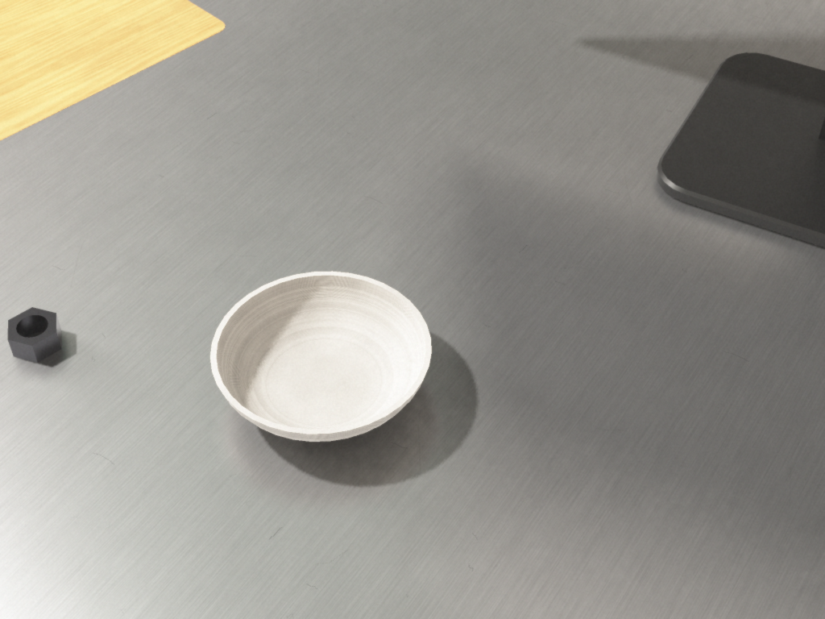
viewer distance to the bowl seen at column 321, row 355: 64.9 cm.
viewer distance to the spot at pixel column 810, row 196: 73.2 cm.
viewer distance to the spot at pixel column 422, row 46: 86.4 cm.
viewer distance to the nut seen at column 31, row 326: 66.2 cm.
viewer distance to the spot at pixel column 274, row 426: 58.1 cm.
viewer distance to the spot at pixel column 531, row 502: 58.7 cm.
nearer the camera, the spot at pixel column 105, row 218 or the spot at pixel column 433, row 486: The spot at pixel column 433, row 486.
